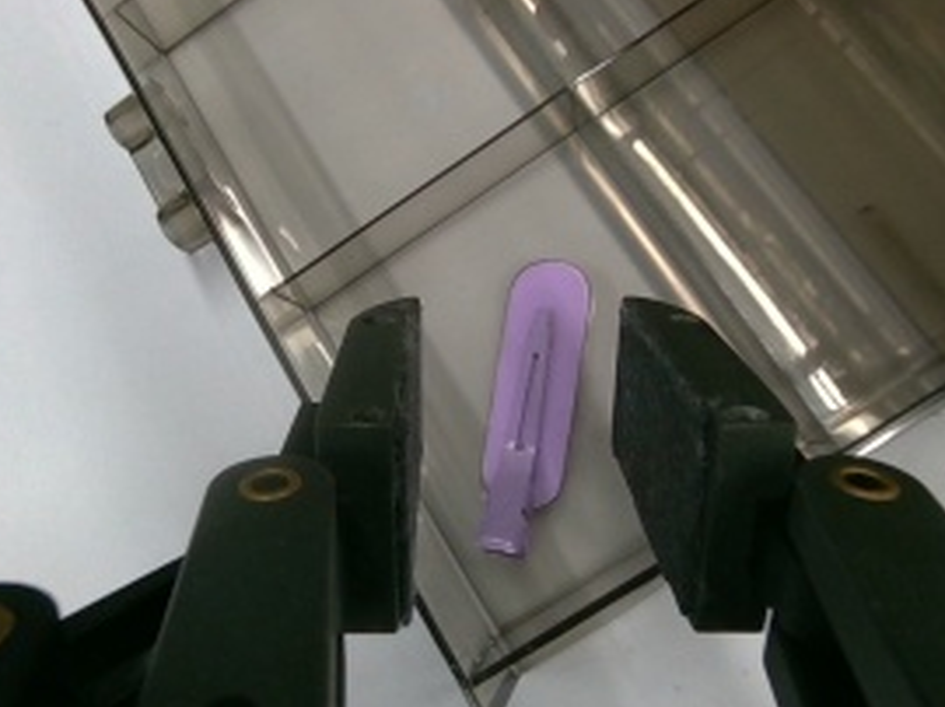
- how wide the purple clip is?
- 14 millimetres
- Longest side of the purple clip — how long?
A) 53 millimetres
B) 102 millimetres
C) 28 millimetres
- A) 53 millimetres
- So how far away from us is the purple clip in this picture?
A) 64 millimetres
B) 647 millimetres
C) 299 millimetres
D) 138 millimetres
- D) 138 millimetres
